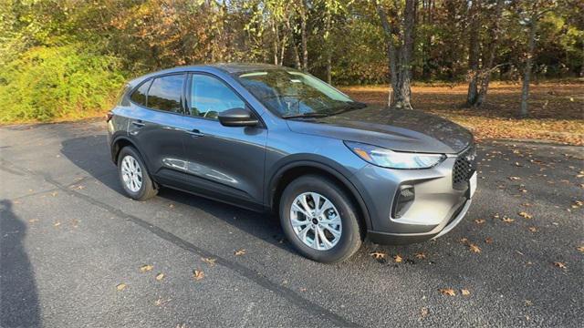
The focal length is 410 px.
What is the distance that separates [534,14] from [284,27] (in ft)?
28.7

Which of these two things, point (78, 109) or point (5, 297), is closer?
point (5, 297)

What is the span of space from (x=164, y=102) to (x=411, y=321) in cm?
348

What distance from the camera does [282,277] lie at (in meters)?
3.31

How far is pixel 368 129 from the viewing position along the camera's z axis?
332 cm

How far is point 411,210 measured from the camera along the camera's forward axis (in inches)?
121

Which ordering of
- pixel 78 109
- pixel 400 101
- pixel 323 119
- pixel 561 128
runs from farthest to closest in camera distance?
pixel 78 109 → pixel 400 101 → pixel 561 128 → pixel 323 119

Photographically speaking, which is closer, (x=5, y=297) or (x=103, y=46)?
(x=5, y=297)

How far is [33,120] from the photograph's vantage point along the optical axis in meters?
14.5

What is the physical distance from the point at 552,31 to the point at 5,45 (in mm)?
17802

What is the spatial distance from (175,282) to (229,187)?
1.07 m

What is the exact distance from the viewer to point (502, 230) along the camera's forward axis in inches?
154

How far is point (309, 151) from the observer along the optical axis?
332cm

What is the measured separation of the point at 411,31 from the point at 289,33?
6.51m

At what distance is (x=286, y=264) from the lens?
350cm

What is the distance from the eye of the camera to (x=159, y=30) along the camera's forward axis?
49.7 feet

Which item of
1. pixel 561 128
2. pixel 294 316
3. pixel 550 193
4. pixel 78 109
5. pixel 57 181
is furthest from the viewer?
pixel 78 109

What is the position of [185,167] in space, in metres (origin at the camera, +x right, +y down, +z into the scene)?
(-1.14, 0.03, 4.42)

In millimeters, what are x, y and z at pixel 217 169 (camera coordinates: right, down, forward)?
(-734, 50, 4082)

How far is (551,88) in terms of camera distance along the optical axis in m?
17.6

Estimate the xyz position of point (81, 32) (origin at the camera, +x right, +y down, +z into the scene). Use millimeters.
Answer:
(-8606, -5395, 16922)

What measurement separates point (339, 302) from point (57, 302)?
6.99ft

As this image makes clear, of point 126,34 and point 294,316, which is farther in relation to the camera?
point 126,34
